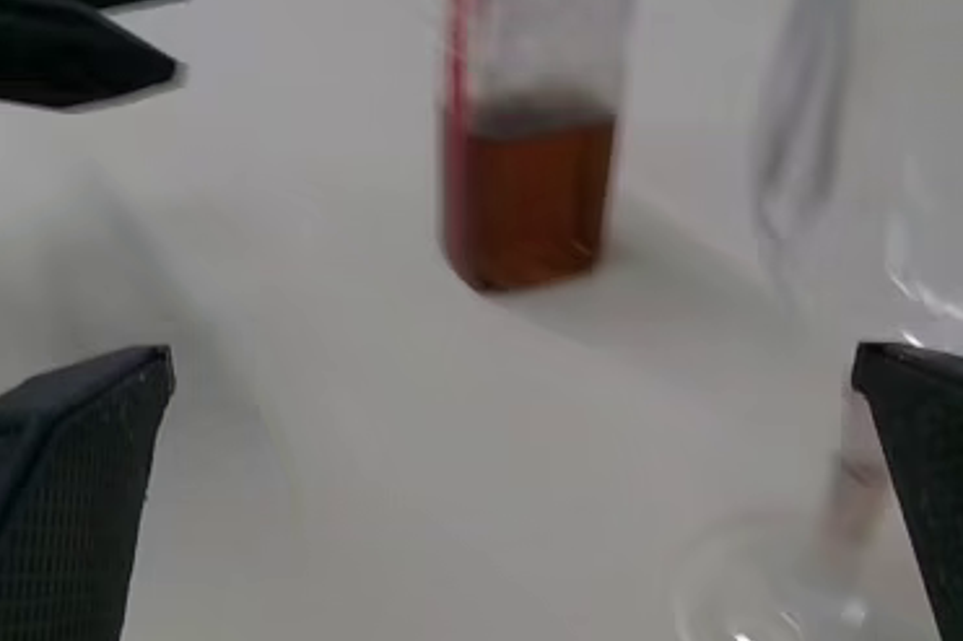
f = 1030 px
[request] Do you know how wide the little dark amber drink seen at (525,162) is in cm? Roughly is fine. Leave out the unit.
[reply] 6
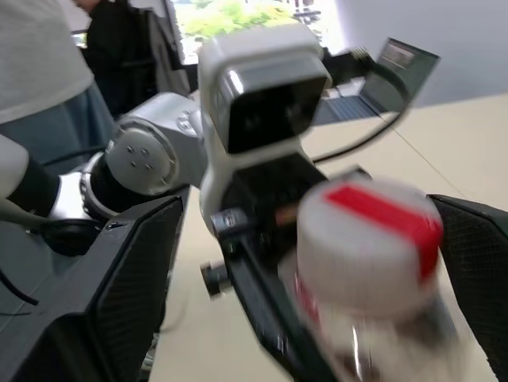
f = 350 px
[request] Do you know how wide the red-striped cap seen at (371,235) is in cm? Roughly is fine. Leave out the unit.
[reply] 4
